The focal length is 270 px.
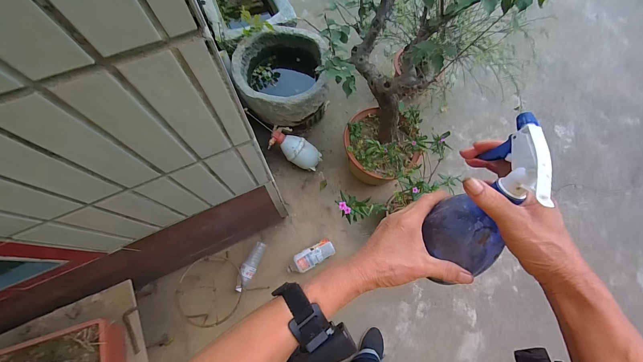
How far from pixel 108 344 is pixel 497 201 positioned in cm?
100.2

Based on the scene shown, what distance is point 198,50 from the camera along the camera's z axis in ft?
1.043

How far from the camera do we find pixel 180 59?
0.321 m

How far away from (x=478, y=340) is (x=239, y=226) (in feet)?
3.730

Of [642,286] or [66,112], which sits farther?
[642,286]

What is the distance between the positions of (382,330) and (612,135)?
5.525 ft

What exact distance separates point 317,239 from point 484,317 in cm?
81.7

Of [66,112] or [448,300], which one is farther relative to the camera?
[448,300]

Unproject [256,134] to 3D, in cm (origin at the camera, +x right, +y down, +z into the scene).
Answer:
(-31.4, -22.7, 130.8)

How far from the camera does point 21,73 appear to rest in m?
0.258

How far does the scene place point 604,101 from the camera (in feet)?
5.263

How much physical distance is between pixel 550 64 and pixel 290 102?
64.04 inches

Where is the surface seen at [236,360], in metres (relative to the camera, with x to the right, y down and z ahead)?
(-0.078, 0.165, 0.248)

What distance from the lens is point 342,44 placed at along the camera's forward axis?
105.3 centimetres

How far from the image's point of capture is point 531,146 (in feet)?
0.794

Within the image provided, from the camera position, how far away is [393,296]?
121.3 cm

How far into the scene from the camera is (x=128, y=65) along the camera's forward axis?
0.298 m

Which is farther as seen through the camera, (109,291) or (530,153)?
(109,291)

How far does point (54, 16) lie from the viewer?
0.231 meters

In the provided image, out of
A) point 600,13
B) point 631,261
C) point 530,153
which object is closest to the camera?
point 530,153

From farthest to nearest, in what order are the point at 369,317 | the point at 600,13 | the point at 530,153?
1. the point at 600,13
2. the point at 369,317
3. the point at 530,153

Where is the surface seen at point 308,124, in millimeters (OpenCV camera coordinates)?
(-73, -307, 1460)

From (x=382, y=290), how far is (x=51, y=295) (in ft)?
3.879
